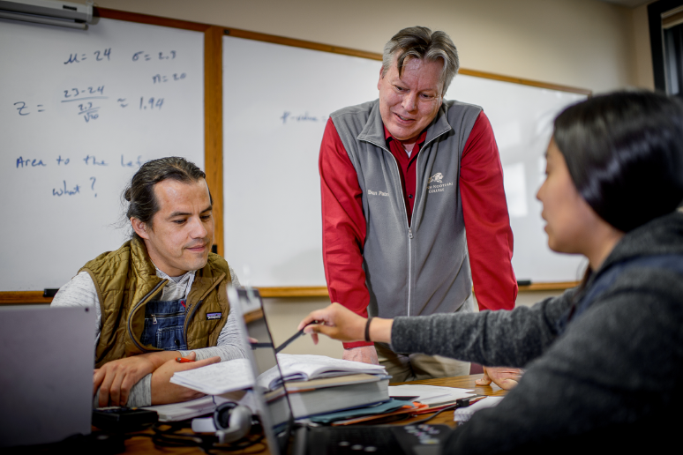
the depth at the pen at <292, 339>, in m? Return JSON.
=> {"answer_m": 1.270}
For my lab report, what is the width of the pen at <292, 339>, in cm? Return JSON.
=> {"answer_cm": 0.9}
